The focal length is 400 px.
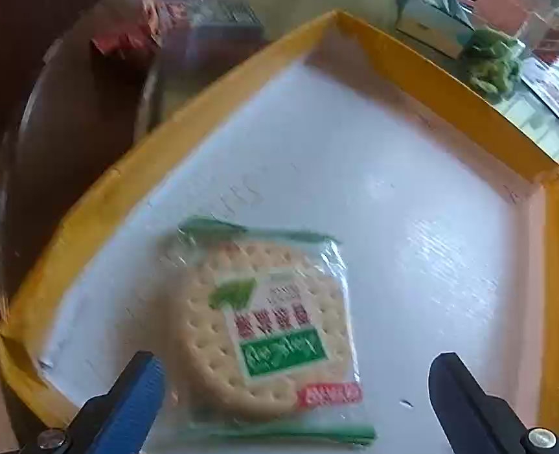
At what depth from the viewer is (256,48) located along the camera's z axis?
306 millimetres

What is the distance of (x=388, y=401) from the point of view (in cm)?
16.2

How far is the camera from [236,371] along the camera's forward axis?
0.441 ft

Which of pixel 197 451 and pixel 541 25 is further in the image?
pixel 541 25

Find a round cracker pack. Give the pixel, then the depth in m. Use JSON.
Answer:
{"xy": [262, 322], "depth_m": 0.147}

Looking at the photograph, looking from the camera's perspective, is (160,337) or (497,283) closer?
(160,337)

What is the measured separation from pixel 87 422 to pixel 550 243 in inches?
11.43

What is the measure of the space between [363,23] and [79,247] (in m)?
0.257

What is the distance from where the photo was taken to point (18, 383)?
91 mm

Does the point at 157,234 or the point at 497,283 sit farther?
the point at 497,283

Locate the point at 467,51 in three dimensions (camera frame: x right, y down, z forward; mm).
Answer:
(231, -223, 425)

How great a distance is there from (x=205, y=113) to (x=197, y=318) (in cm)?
9.8

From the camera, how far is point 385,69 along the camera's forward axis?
0.293 m

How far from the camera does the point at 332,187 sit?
222 mm

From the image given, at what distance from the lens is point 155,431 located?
12.8cm

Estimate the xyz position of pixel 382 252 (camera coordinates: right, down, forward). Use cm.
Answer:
(5.5, 1.4, 20.8)

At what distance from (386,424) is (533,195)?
0.243 m

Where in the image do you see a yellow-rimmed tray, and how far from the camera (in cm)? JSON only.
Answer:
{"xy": [434, 76], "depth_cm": 28.1}

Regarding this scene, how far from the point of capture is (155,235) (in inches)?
6.59
